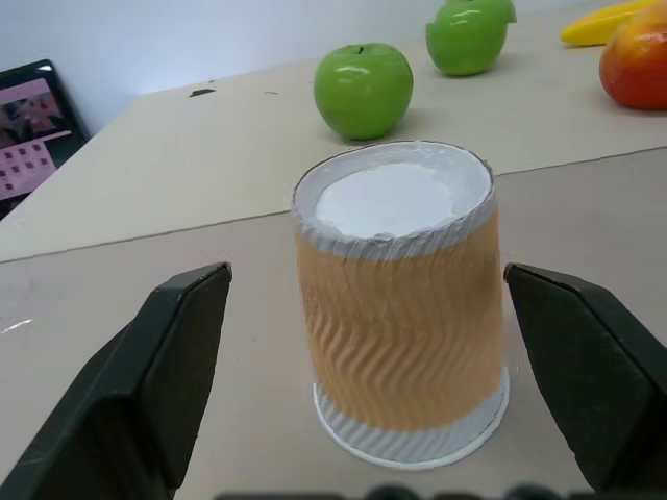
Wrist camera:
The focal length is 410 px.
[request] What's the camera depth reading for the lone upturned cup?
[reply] I'd say 0.099 metres.
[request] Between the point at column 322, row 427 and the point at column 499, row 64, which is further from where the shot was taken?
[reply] the point at column 499, row 64
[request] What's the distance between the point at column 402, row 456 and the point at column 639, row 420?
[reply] Around 0.082 metres.
